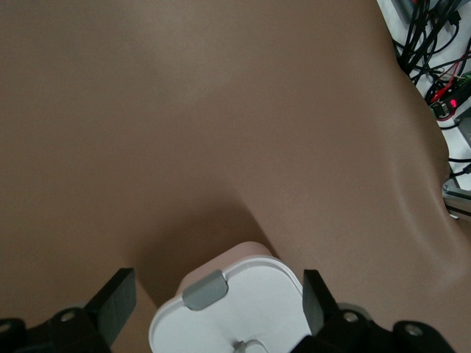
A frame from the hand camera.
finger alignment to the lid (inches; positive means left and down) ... -0.9, 5.5
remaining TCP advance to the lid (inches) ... 9.1
